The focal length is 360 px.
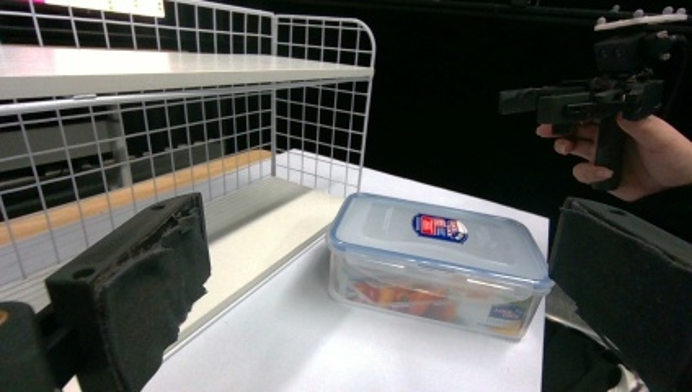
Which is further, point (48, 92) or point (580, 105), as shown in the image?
point (580, 105)

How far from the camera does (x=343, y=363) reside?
0.892 ft

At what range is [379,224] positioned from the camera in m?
0.344

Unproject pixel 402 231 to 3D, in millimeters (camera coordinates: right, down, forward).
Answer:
(53, 33, 336)

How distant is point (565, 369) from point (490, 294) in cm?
8.5

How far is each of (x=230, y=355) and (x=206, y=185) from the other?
0.326m

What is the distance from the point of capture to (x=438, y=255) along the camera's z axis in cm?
30.2

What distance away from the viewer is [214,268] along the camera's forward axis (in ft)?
1.118

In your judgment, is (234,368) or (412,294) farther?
(412,294)

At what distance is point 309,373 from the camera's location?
261 mm

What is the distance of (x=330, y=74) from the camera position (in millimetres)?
367

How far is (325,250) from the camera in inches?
16.37

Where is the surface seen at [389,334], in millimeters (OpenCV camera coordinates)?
(37, 118, 304)

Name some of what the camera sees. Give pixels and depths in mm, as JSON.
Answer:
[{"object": "box wall", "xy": [408, 298], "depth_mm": 309}]

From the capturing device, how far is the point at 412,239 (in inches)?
12.72

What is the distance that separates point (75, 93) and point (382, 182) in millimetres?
509

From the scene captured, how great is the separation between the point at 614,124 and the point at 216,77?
35.5 centimetres

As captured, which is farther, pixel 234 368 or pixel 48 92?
pixel 234 368
